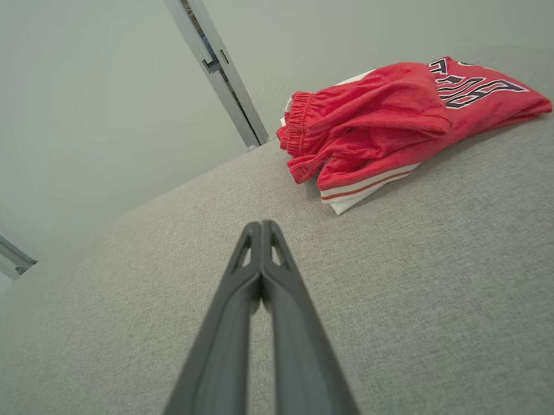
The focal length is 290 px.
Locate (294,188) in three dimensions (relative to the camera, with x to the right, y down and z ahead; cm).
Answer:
(2.0, -2.1, 33.2)

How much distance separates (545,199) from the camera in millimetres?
208

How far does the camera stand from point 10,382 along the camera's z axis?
0.979 ft

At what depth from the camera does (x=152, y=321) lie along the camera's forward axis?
0.889 feet

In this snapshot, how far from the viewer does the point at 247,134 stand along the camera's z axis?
845 mm

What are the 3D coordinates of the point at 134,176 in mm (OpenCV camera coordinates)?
(-454, -99, 872)

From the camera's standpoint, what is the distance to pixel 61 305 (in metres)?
0.365

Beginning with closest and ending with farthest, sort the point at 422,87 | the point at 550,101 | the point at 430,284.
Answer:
1. the point at 430,284
2. the point at 422,87
3. the point at 550,101

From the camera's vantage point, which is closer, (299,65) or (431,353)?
(431,353)

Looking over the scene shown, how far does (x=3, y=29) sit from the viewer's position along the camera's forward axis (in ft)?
1.972

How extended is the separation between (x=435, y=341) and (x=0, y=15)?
3.296ft

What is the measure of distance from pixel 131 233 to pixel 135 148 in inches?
18.99

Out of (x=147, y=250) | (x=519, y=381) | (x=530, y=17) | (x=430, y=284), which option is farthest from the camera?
(x=530, y=17)

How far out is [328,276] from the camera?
0.757 ft

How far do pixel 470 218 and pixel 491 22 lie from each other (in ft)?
2.668

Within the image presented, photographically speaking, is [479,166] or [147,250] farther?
[147,250]

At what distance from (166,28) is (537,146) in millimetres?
744

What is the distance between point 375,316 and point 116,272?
0.328 m

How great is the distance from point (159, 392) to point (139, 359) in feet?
0.140

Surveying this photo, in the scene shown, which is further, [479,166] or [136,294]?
[136,294]

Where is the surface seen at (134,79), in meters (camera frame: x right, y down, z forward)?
(-0.374, -0.339, 0.713)

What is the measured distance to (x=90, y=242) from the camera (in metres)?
0.498

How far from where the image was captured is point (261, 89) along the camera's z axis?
76.9 centimetres
